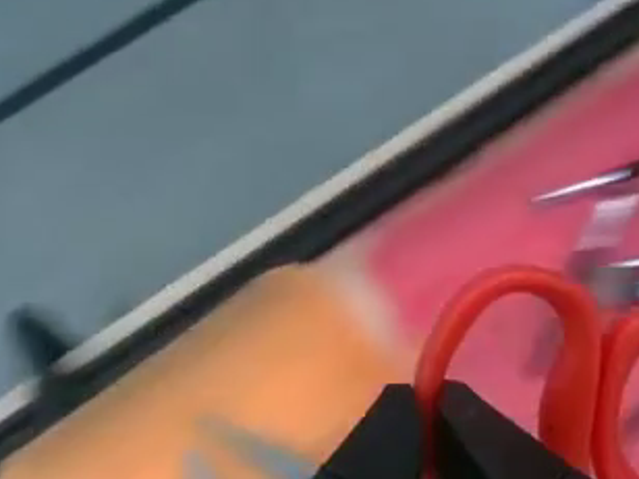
Q1. Depth to point x=376, y=235, please.
1: 671 mm
2: 418 mm
A1. 2

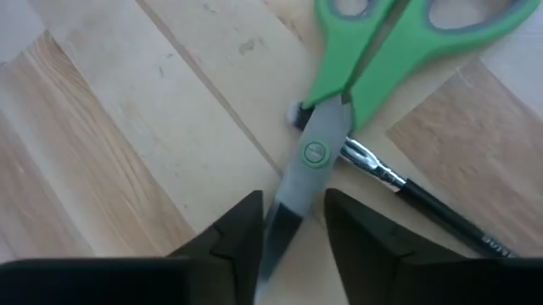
Q2. Depth to point x=289, y=271, please.
1: 101 mm
2: 52 mm
A2. 1

